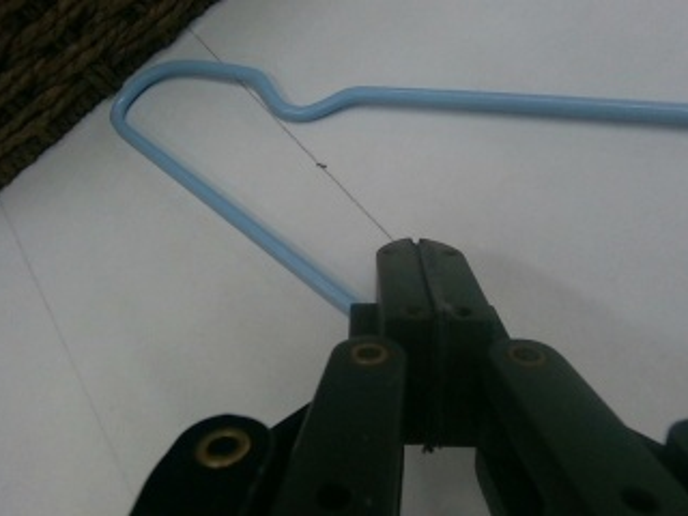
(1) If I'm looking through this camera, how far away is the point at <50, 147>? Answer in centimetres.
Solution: 17.4 cm
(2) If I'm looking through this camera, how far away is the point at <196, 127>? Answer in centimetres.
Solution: 15.6 cm
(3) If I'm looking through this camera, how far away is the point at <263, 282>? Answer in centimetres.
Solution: 13.0 cm
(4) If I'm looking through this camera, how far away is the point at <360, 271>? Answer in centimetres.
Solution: 12.2 cm
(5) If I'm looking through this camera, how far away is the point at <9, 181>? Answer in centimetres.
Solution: 17.4 cm
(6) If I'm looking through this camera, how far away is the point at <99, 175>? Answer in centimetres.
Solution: 16.3 cm
